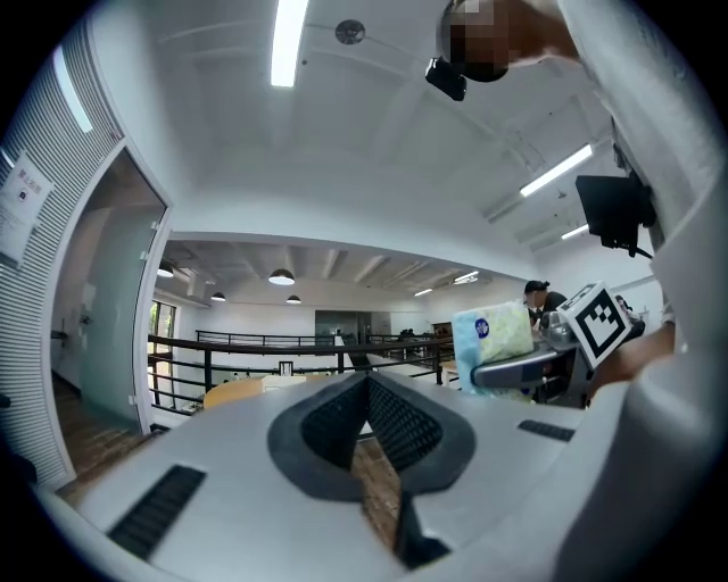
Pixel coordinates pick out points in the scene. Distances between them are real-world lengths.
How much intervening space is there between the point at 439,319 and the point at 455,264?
14.587ft

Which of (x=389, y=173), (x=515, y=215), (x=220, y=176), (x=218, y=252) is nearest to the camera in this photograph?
(x=220, y=176)

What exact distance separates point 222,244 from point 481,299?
7.54 metres

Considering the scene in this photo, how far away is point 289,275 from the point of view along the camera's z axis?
2738 mm

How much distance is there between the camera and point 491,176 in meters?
2.11

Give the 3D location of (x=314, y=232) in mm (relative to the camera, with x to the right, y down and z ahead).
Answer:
(-472, -558, 1561)

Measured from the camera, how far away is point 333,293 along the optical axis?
6.23m

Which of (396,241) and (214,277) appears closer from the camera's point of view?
(396,241)

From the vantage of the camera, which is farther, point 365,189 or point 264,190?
point 365,189

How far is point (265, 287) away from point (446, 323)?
6.57m

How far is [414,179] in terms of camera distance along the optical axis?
228.6cm

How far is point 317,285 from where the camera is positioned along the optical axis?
611.6 cm

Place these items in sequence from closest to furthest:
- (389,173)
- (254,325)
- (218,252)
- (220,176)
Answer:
(220,176), (389,173), (218,252), (254,325)

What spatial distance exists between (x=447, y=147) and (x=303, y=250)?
3804 mm

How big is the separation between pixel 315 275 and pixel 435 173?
472.4cm

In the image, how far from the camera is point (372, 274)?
5672 millimetres

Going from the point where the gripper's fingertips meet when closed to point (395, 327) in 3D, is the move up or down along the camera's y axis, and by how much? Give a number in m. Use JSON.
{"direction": "down", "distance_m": 1.388}

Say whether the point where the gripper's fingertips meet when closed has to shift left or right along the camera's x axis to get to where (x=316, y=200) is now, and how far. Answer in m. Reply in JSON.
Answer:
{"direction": "left", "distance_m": 0.511}

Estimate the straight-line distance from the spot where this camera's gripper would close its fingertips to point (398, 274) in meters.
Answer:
5.69

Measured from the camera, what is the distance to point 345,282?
21.053ft

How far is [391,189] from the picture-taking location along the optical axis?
2.08m

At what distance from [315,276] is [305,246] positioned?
174.57 inches

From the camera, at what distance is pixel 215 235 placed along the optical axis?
1297 millimetres

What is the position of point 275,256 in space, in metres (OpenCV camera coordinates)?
(-2.397, -0.936, 4.331)

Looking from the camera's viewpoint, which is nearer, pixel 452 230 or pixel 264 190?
pixel 264 190

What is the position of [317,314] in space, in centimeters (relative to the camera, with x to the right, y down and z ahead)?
(-165.3, 85.4, 601.8)

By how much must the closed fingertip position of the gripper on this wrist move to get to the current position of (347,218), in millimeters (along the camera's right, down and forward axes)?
(-182, -815, 1621)
